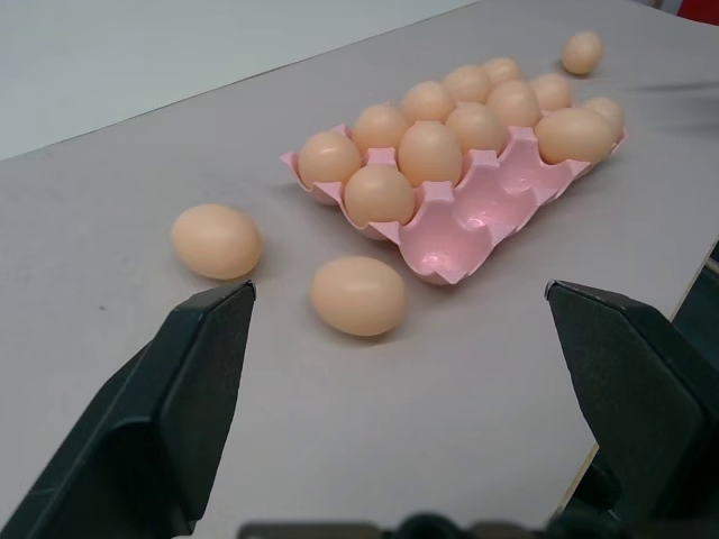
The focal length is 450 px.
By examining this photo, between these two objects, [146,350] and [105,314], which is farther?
[105,314]

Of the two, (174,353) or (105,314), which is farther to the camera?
(105,314)

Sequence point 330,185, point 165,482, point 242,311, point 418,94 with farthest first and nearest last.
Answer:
point 418,94, point 330,185, point 242,311, point 165,482

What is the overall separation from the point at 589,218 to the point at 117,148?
1.060 feet

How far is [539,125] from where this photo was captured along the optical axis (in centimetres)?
29.1

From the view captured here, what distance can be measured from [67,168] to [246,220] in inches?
5.84

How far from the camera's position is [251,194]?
28.1 cm

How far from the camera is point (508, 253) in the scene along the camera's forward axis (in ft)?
0.872

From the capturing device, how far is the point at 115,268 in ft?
0.761

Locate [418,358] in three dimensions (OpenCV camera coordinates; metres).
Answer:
(0.028, 0.041, 0.210)

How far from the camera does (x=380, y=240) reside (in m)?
0.265

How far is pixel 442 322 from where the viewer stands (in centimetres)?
22.5

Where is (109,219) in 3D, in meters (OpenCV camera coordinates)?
(-0.145, -0.030, 0.255)

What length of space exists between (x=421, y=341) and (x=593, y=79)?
0.383 m

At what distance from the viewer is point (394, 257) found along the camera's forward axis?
256 mm

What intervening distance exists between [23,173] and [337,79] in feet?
0.830

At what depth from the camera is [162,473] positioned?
62 mm

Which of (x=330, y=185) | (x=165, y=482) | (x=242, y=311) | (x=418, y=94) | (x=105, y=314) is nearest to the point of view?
(x=165, y=482)

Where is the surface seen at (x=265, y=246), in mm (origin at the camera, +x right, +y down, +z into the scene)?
(-53, -14, 251)

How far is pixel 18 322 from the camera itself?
206 millimetres

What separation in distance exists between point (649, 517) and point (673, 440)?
15mm

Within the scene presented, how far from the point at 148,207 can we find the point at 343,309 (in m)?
0.149

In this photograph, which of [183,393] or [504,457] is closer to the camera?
[183,393]
